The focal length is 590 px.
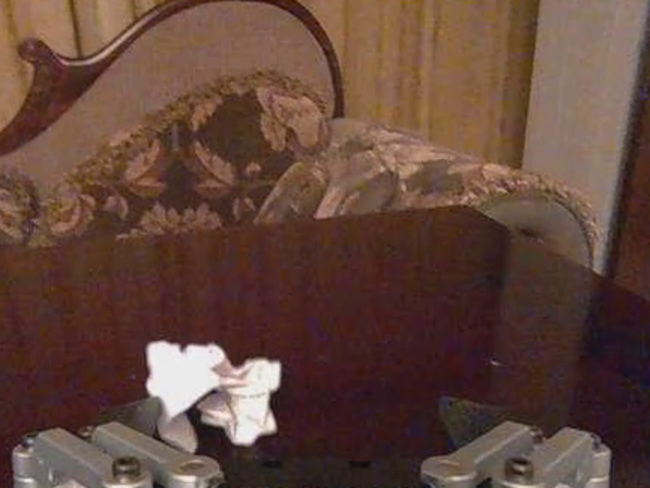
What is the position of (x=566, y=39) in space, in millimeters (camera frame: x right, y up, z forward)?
(724, 614, 1865)

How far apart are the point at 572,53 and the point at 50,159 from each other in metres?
1.526

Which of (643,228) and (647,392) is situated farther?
(643,228)

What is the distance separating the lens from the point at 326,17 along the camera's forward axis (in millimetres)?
2146

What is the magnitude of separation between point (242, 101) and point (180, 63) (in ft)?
0.812

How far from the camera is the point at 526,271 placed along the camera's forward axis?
40.8 cm

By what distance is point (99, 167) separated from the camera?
131.3 cm

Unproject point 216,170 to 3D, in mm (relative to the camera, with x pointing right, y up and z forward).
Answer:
(-251, 169, 1349)

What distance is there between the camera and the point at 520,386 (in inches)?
11.07

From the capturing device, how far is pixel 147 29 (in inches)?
58.88

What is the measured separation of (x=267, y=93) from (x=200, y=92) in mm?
155

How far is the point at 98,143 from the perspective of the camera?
4.802ft

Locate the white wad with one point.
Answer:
(215, 389)

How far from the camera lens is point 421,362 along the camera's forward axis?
0.304m

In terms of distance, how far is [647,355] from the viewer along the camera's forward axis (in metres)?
0.308

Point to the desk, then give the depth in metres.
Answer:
(400, 299), 0.370 metres

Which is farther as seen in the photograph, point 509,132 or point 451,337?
point 509,132

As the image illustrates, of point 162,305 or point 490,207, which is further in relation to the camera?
point 490,207

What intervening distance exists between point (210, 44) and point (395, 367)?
136.9cm
